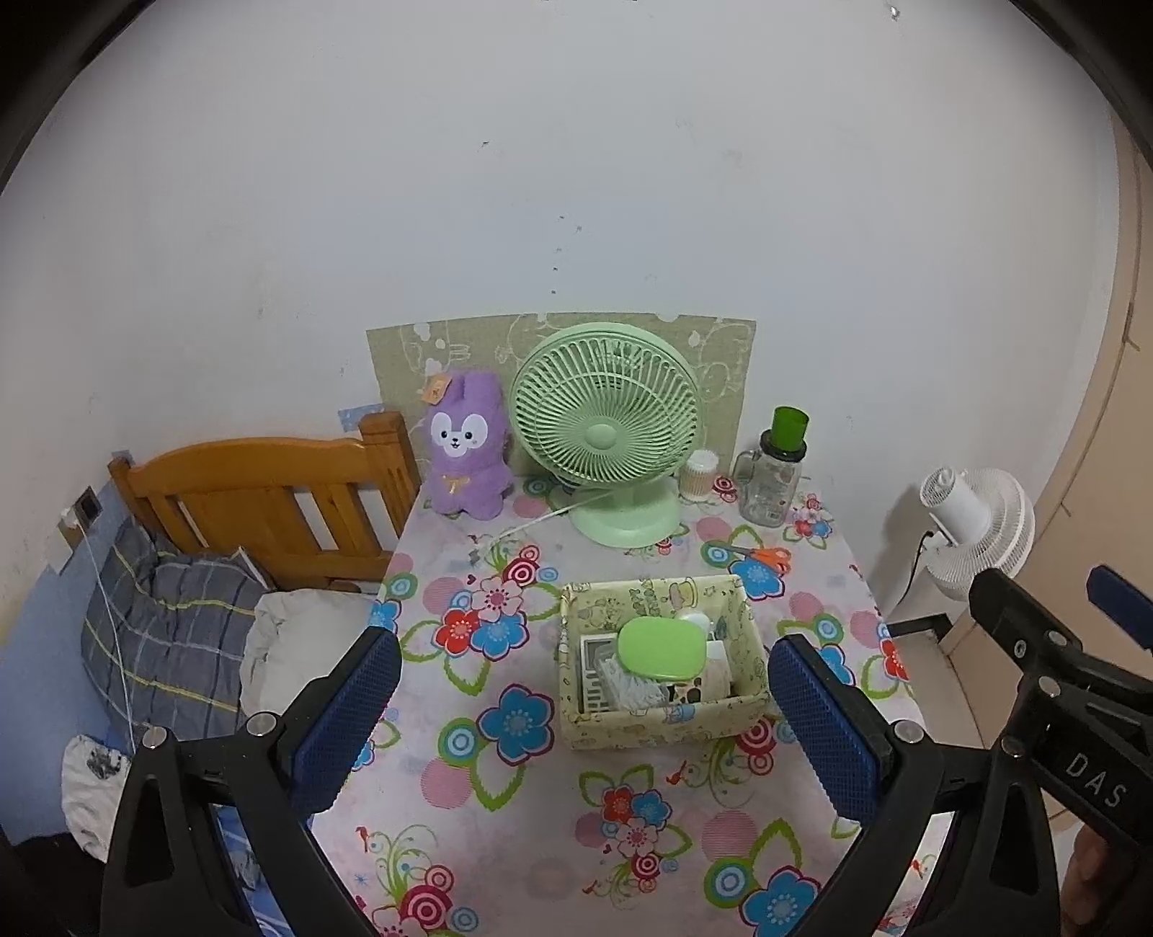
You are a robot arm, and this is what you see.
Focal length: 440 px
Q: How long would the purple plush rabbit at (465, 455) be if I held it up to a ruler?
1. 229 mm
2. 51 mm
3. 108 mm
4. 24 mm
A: 1.
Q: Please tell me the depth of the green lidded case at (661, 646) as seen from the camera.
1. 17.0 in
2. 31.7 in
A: 1.
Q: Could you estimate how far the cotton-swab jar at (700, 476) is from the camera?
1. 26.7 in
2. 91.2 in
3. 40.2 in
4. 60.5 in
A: 1.
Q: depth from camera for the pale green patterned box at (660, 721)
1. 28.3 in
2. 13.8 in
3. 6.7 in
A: 2.
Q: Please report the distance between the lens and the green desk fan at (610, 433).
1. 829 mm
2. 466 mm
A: 2.
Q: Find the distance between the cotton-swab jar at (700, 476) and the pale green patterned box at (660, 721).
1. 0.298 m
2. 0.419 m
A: 2.
